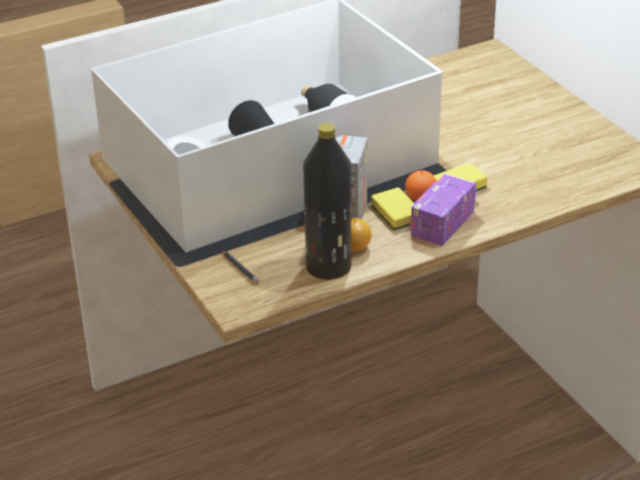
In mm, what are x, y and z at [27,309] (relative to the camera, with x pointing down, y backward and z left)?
(196, -3917, 825)

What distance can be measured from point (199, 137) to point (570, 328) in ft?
3.599

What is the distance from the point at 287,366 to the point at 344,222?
120.1 cm

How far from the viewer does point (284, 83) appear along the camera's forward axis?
314.0 cm

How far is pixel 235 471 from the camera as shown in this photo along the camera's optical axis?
11.131ft

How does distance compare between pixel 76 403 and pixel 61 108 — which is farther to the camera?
pixel 76 403

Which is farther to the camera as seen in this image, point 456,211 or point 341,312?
point 341,312

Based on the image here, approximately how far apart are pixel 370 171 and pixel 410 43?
77.6 centimetres

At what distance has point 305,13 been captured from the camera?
307.1cm

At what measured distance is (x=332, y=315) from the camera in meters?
3.874

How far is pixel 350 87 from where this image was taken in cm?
318.2

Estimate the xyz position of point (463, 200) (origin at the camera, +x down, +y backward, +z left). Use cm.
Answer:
(-7.8, -273.4, -28.3)

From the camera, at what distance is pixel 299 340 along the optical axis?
3.789 m

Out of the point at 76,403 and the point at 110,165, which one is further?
the point at 76,403

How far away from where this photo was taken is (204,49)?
2977 mm

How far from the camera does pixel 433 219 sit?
2688 mm

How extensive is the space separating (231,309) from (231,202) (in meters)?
0.246
